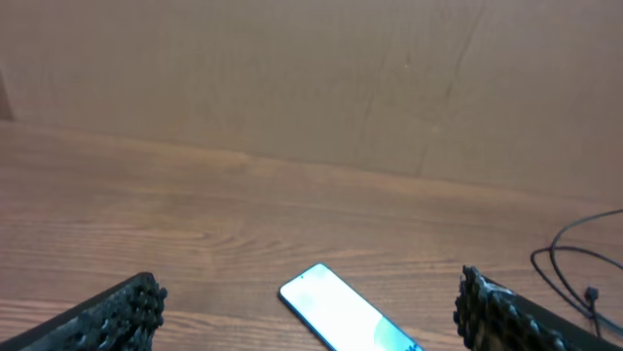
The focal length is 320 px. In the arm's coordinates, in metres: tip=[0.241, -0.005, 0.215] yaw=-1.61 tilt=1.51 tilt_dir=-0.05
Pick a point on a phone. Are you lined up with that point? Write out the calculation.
Phone: at (347, 323)
Where the gripper would land, going straight down: below the picture
Error right in the picture ≈ 0.083 m
Error up in the picture ≈ 0.151 m
Picture right, in the arm's axes = (cos(yaw), sin(yaw)) = (cos(-1.61), sin(-1.61)) = (-0.039, -0.999)
Picture up, in the arm's axes = (-sin(yaw), cos(yaw)) = (0.999, -0.039)
Move = error right × picture right + error up × picture up = 0.083 × (-0.039, -0.999) + 0.151 × (0.999, -0.039) = (0.148, -0.089) m
Goal = tip + move = (0.241, -0.005) + (0.148, -0.089) = (0.389, -0.094) m
Length of the move = √(0.148² + (-0.089)²) = 0.173 m
Lined up (within 0.02 m)? 0.173 ≥ 0.02, so no
